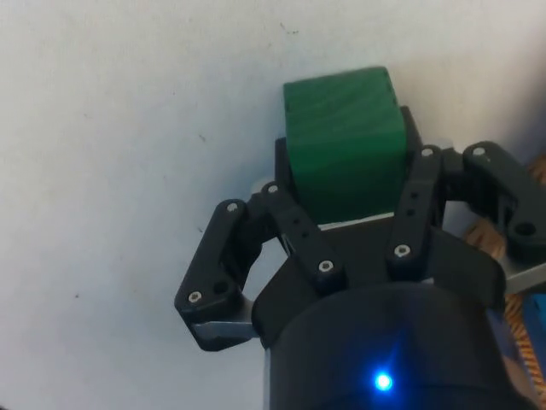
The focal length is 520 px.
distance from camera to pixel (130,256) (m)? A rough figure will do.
around 0.34m
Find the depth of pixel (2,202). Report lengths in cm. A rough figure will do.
around 31cm
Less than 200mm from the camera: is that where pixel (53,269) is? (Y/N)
N
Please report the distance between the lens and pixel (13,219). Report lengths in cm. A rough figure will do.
around 31cm
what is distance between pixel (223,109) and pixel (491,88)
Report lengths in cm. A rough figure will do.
around 13cm
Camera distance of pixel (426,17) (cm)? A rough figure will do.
around 23cm
